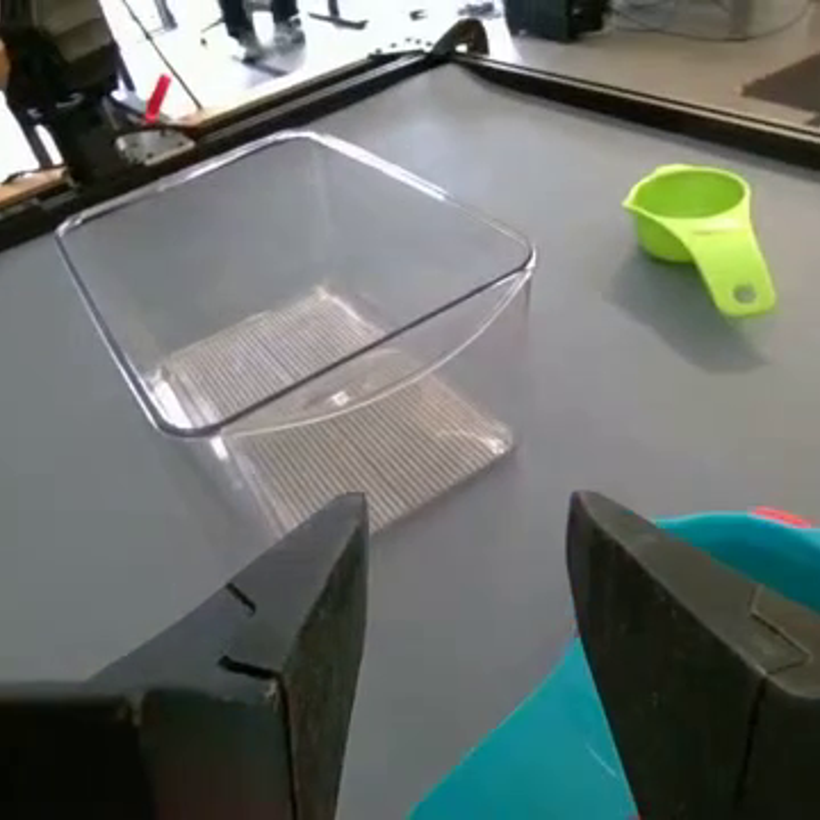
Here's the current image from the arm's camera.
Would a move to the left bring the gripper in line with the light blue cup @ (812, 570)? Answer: No
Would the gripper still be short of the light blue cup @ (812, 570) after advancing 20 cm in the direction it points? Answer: No
